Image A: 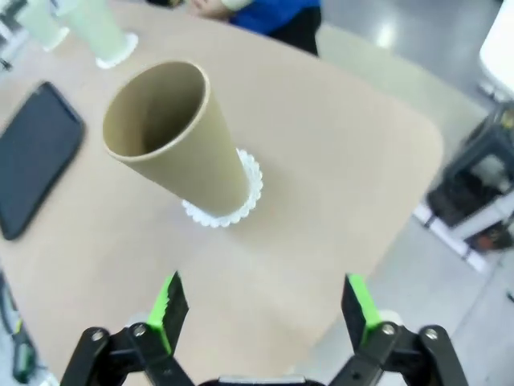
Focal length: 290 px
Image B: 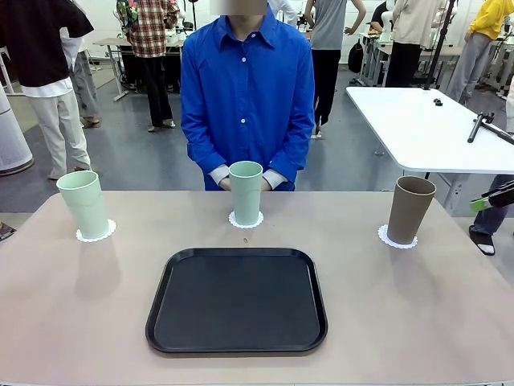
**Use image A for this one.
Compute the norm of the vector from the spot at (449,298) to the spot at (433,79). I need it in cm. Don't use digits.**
one hundred fourteen centimetres

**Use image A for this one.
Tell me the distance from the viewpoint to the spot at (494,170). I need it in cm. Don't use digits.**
one hundred three centimetres

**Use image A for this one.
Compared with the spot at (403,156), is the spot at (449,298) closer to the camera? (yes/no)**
no

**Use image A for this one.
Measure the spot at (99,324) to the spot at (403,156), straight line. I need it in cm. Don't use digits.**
forty-one centimetres

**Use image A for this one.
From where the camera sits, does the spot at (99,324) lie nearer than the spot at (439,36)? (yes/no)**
yes

